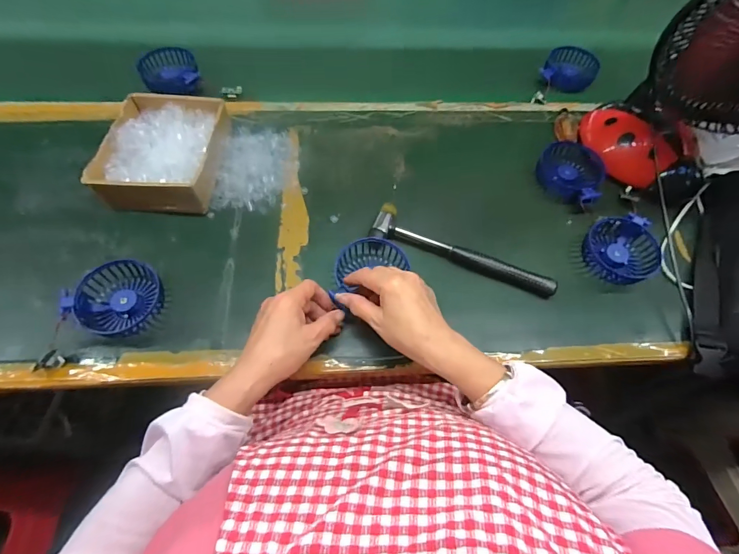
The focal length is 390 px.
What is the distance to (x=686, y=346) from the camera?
1.499 feet

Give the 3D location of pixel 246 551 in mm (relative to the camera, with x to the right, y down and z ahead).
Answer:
(-70, 157, 223)

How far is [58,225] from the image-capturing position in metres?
0.507

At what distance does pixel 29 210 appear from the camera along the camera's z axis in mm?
524

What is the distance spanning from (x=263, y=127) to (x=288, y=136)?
0.046 m

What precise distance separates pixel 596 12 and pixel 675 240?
2.409 feet

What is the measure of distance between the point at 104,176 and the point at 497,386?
1.707 feet

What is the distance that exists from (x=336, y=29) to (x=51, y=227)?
31.71 inches

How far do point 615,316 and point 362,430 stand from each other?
35.9 centimetres

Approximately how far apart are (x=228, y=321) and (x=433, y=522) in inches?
12.59

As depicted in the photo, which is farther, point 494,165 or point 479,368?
point 494,165

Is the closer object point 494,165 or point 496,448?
point 496,448

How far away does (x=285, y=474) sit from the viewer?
0.267 meters

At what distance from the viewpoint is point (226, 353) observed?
442mm

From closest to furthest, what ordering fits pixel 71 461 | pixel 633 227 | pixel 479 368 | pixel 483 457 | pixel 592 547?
1. pixel 592 547
2. pixel 483 457
3. pixel 479 368
4. pixel 633 227
5. pixel 71 461

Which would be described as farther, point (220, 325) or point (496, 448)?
point (220, 325)

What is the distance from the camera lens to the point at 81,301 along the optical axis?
43.8 centimetres

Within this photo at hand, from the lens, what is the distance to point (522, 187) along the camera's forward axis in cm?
57.6

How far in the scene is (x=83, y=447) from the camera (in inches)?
37.00

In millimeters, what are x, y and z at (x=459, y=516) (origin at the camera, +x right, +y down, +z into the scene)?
(53, 142, 231)

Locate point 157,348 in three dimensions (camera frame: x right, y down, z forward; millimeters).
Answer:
(-241, 81, 444)

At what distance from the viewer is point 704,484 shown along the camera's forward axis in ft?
2.950

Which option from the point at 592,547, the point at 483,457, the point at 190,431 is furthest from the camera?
the point at 190,431
